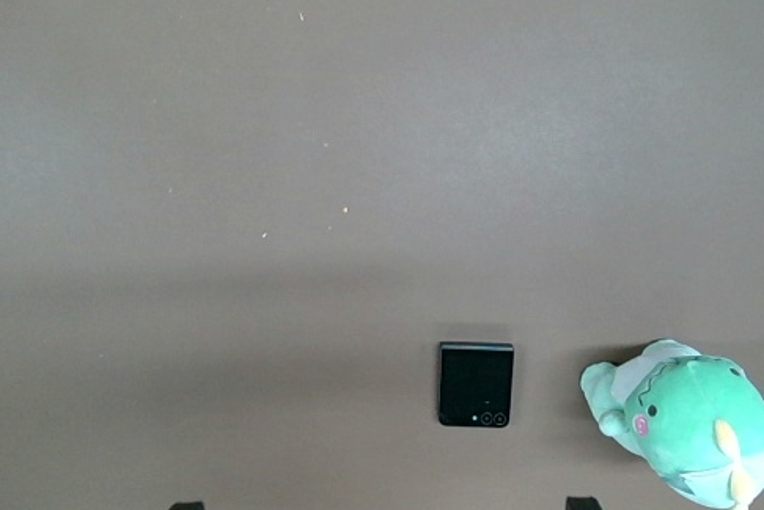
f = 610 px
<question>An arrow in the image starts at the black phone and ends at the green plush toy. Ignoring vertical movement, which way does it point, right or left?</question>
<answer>Right.</answer>
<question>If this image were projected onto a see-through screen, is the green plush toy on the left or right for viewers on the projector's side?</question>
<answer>Right.</answer>
